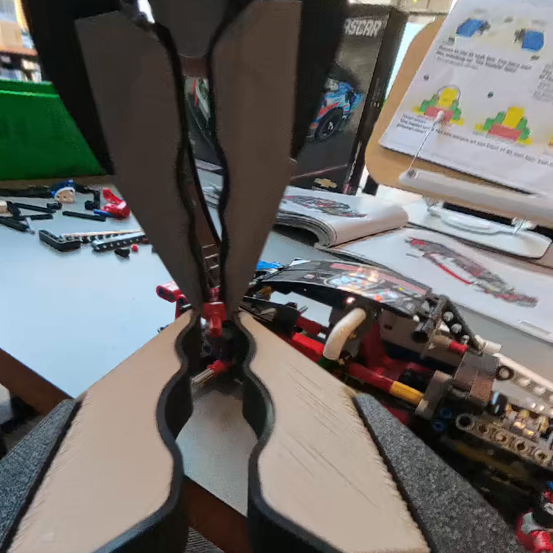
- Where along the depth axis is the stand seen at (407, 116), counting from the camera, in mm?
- 672 millimeters.
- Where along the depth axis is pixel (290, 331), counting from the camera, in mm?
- 209 millimeters.
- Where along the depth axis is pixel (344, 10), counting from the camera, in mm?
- 137 millimeters.
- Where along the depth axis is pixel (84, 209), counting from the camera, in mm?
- 499 millimeters.
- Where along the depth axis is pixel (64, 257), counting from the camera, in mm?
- 368 millimeters.
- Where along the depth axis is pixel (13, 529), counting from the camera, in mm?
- 55 millimeters.
